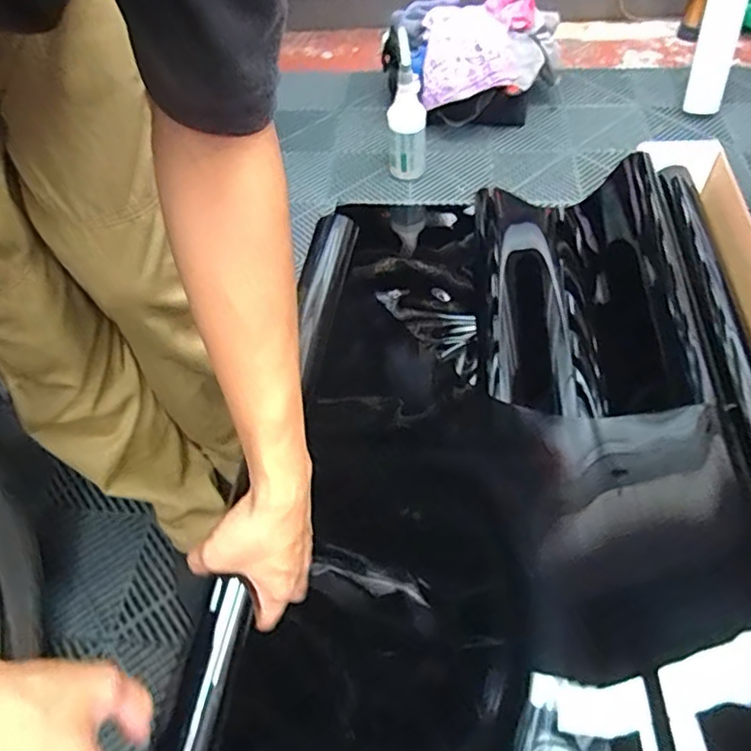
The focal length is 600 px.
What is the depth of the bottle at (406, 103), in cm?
136.5
